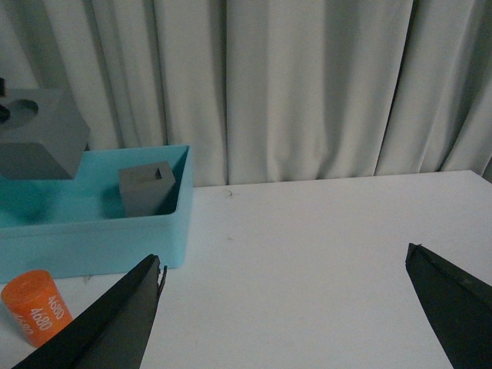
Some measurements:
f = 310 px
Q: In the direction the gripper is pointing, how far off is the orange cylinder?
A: 5.4 inches
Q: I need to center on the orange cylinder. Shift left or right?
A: left
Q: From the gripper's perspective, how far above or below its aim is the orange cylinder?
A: down by 7.3 inches
